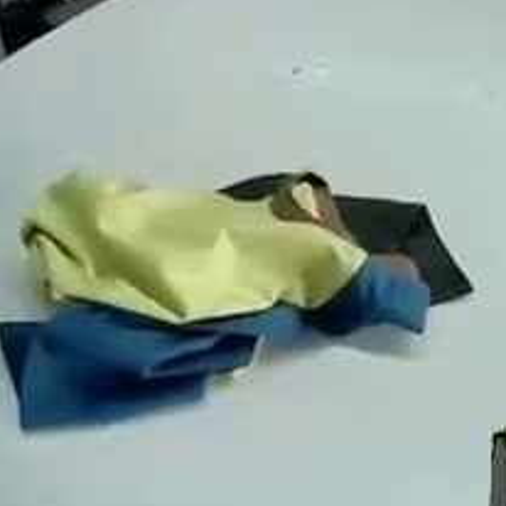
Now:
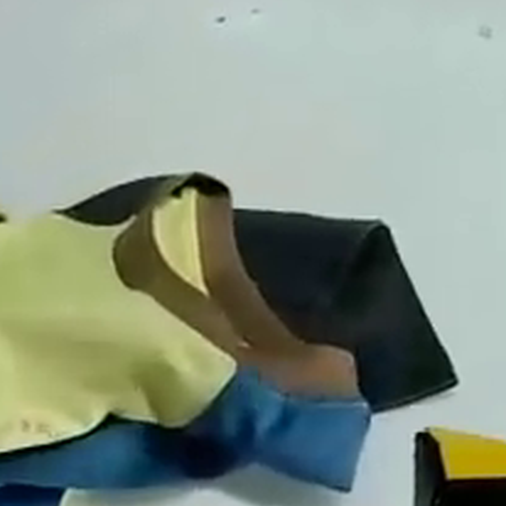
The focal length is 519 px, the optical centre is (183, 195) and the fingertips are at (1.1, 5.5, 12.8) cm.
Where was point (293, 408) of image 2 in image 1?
[394, 281]
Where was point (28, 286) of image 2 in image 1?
[237, 217]
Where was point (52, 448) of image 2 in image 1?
[249, 315]
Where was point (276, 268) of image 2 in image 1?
[362, 229]
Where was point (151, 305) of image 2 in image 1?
[312, 227]
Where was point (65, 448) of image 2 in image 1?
[256, 316]
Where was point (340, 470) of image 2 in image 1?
[417, 320]
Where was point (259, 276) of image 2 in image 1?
[353, 232]
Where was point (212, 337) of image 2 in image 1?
[350, 243]
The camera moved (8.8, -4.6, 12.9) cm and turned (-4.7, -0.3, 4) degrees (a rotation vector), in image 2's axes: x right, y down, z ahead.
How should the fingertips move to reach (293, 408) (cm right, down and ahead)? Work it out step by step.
In image 1: (394, 281)
Lens distortion: large, but it has little effect on this depth
With the camera's turn undone = (394, 281) rotated by (4.7, 0.3, -4) degrees = (399, 223)
Disparity in y = 223 - 408 = -185 px
Pixels from centre = 223 - 195 = 28 px
Depth = (focal length × move down - pixels from centre × move ahead) / disparity = (519 × (-4.6) - 28 × 12.9) / (-185) = (-2387.4 - 361.2) / (-185) = -2748.6 / (-185) = 14.9 cm
Right of the camera ≈ 3.4 cm
Down from the camera ≈ 6.6 cm
Offset = (right, down, depth) - fingertips = (3.4, 6.6, 14.9) - (1.1, 5.5, 12.8) = (2.3, 1.1, 2.1) cm
Is that point where the fingertips would close? no
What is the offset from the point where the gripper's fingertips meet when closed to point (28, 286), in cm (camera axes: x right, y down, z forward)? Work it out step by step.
In image 1: (237, 217)
Lens distortion: small
With the camera's turn undone = (237, 217) rotated by (4.7, 0.3, -4) degrees = (240, 171)
Disparity in x = 240 - 28 = 212 px
Pixels from centre = 240 - 183 = 57 px
Depth = (focal length × move right - pixels from centre × move ahead) / disparity = (519 × 8.8 - 57 × 12.9) / 212 = (4567.2 - 735.3) / 212 = 3831.9 / 212 = 18.1 cm
Right of the camera ≈ -5.7 cm
Down from the camera ≈ 3.3 cm
Offset = (right, down, depth) - fingertips = (-5.7, 3.3, 18.1) - (1.1, 5.5, 12.8) = (-6.8, -2.2, 5.3) cm
Is that point where the fingertips would close? no
